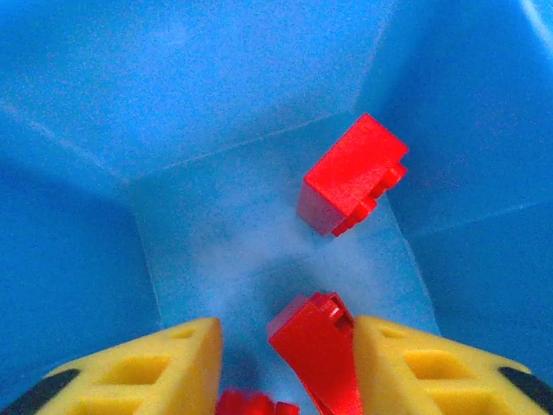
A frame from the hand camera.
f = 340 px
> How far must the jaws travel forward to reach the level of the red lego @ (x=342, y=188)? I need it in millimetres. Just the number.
33
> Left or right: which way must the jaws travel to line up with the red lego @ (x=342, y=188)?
right
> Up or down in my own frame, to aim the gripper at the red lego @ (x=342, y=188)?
up
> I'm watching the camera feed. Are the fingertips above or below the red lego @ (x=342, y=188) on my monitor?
below
